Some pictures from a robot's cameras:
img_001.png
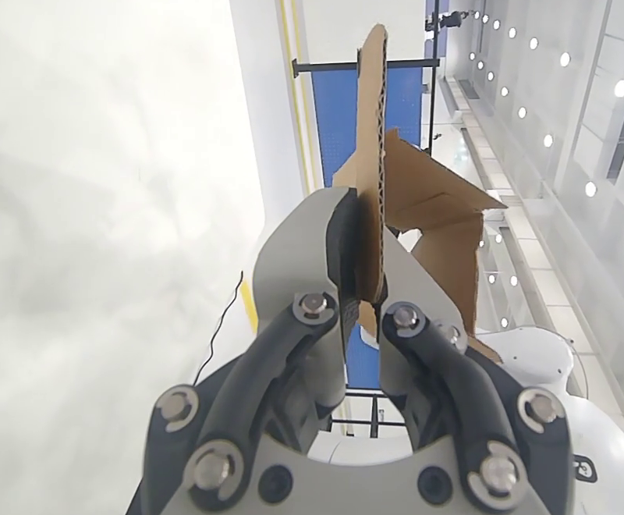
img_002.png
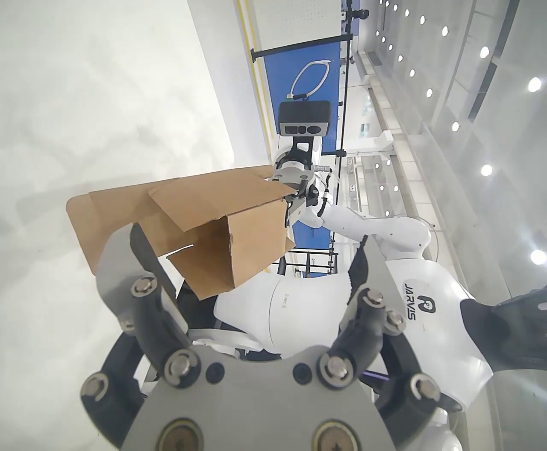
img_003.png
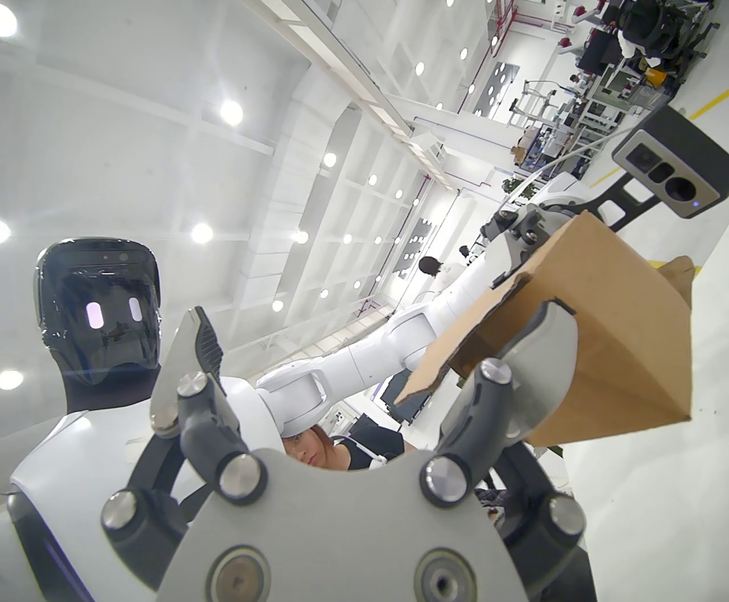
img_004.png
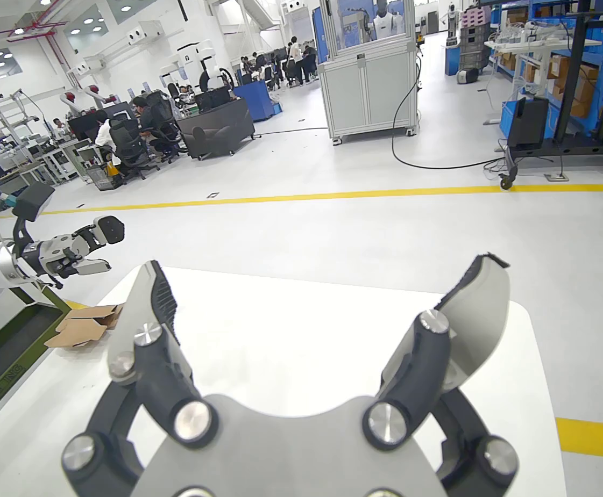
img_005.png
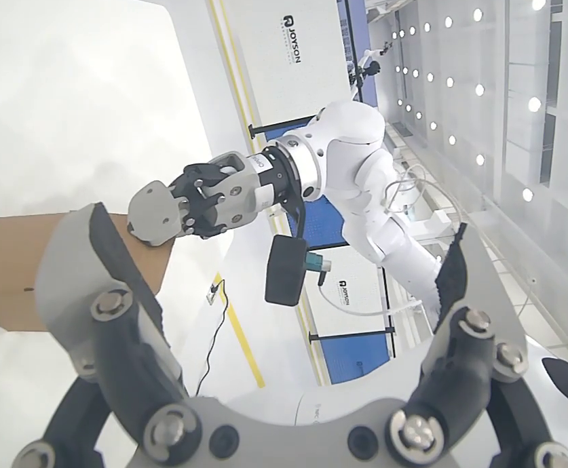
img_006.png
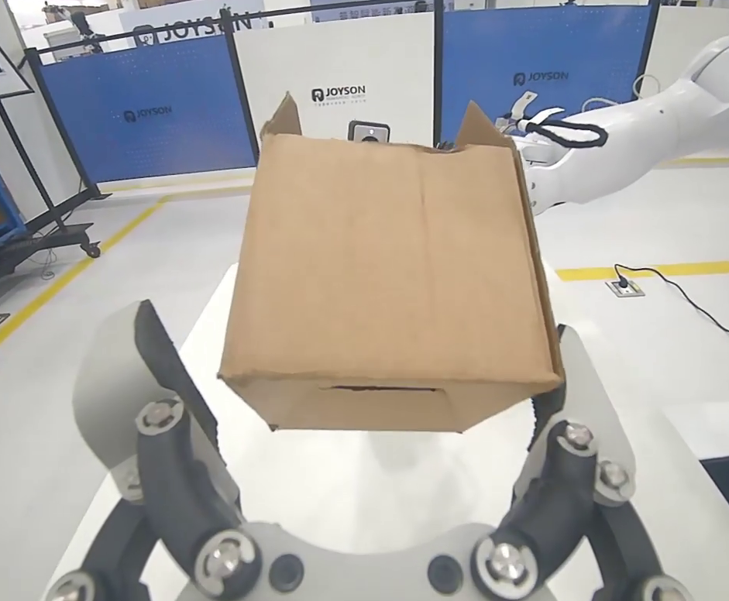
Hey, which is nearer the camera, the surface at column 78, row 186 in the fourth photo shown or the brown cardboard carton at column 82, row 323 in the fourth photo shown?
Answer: The brown cardboard carton at column 82, row 323 in the fourth photo shown
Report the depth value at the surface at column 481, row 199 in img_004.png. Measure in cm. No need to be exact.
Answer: Approximately 163 cm
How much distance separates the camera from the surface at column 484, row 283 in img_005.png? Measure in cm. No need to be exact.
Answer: Approximately 10 cm
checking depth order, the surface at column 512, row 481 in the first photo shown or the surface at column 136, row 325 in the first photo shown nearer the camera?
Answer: The surface at column 512, row 481 in the first photo shown
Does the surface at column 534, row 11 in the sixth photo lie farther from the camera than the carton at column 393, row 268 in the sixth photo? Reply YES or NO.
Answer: YES
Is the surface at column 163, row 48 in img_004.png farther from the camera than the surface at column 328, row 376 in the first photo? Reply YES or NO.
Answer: YES
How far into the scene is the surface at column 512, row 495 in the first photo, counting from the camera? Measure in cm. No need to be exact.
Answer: Approximately 5 cm
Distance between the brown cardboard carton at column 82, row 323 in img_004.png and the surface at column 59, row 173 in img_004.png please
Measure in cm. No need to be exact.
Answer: Approximately 417 cm
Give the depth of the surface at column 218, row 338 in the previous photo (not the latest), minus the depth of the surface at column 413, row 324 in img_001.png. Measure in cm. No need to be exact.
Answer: 200 cm
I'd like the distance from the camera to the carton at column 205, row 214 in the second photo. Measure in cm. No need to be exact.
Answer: Approximately 18 cm
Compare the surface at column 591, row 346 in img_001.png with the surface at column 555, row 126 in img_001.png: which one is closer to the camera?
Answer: The surface at column 591, row 346 in img_001.png
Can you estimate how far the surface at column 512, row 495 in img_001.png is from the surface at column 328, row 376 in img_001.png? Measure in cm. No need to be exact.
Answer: Approximately 5 cm
